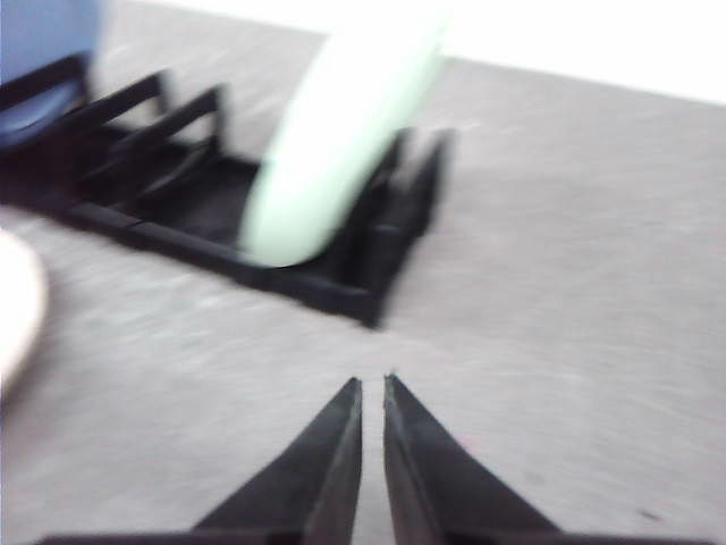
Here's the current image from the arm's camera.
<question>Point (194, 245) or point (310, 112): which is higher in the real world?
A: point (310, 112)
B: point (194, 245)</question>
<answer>A</answer>
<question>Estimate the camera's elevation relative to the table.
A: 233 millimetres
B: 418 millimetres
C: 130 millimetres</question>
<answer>A</answer>
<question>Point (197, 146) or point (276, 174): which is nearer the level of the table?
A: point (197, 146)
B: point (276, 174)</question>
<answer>A</answer>
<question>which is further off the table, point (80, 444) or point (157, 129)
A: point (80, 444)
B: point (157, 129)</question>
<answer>B</answer>
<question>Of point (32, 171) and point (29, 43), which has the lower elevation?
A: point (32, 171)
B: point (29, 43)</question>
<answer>A</answer>
